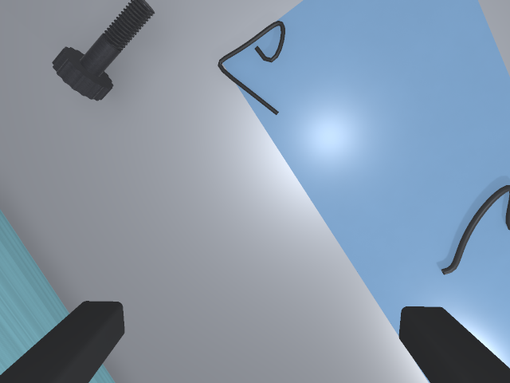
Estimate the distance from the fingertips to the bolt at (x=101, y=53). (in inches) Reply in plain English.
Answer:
10.6 inches from the fingertips.
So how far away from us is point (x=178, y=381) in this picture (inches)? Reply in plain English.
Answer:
Roughly 16.2 inches from the viewpoint.
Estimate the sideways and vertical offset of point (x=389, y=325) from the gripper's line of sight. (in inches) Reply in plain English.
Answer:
That's 6.3 inches to the right and 6.6 inches down.
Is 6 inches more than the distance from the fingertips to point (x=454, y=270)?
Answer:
no
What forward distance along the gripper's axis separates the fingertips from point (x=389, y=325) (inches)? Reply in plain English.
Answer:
It's 9.6 inches.
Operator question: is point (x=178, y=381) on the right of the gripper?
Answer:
no
